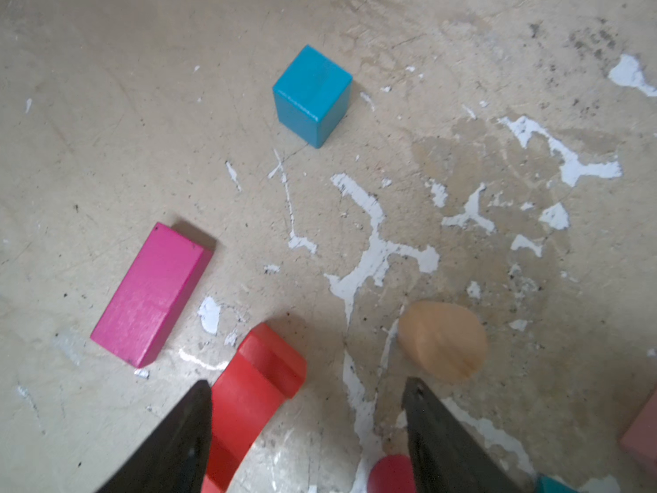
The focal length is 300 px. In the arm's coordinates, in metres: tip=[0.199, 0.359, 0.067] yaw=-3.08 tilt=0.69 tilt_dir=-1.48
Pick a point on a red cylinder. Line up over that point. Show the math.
Red cylinder: pixel (391, 473)
Going straight down, the gripper lands at: (305, 373)
Offset right in the image ~ 0.037 m
Offset up in the image ~ -0.043 m
Image right, in the arm's axes = (cos(yaw), sin(yaw)) = (cos(-3.08), sin(-3.08)) = (-0.998, -0.062)
Image up, in the arm's axes = (-sin(yaw), cos(yaw)) = (0.062, -0.998)
Move = offset right * image right + offset up * image up = 0.037 * (-0.998, -0.062) + (-0.043) * (0.062, -0.998) = (-0.040, 0.041) m
New position = tip + move = (0.199, 0.359) + (-0.040, 0.041) = (0.159, 0.400) m
Length of the move = sqrt((-0.040)**2 + 0.041**2) = 0.057 m
Already lined up (within 0.02 m)? 0.057 >= 0.02, so no
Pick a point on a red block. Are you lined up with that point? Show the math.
Red block: pixel (258, 387)
Going straight down, the gripper lands at: (305, 373)
Offset right in the image ~ -0.020 m
Offset up in the image ~ -0.005 m
Image right, in the arm's axes = (cos(yaw), sin(yaw)) = (cos(-3.08), sin(-3.08)) = (-0.998, -0.062)
Image up, in the arm's axes = (-sin(yaw), cos(yaw)) = (0.062, -0.998)
Move = offset right * image right + offset up * image up = -0.020 * (-0.998, -0.062) + (-0.005) * (0.062, -0.998) = (0.020, 0.006) m
New position = tip + move = (0.199, 0.359) + (0.020, 0.006) = (0.219, 0.365) m
Length of the move = sqrt(0.020**2 + 0.006**2) = 0.021 m
Lined up (within 0.02 m)? 0.021 >= 0.02, so no
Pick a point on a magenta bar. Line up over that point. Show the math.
Magenta bar: pixel (151, 292)
Going straight down, the gripper lands at: (305, 373)
Offset right in the image ~ -0.075 m
Offset up in the image ~ 0.032 m
Image right, in the arm's axes = (cos(yaw), sin(yaw)) = (cos(-3.08), sin(-3.08)) = (-0.998, -0.062)
Image up, in the arm's axes = (-sin(yaw), cos(yaw)) = (0.062, -0.998)
Move = offset right * image right + offset up * image up = -0.075 * (-0.998, -0.062) + 0.032 * (0.062, -0.998) = (0.077, -0.027) m
New position = tip + move = (0.199, 0.359) + (0.077, -0.027) = (0.276, 0.332) m
Length of the move = sqrt(0.077**2 + (-0.027)**2) = 0.082 m
Already lined up (within 0.02 m)? 0.082 >= 0.02, so no
